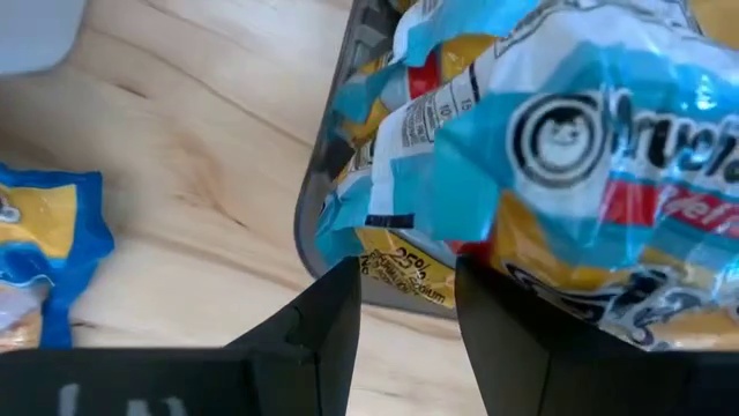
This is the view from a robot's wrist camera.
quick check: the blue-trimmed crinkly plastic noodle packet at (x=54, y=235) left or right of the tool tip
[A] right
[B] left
B
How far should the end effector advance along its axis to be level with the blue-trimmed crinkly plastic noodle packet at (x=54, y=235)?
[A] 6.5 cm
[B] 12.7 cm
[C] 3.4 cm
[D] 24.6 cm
C
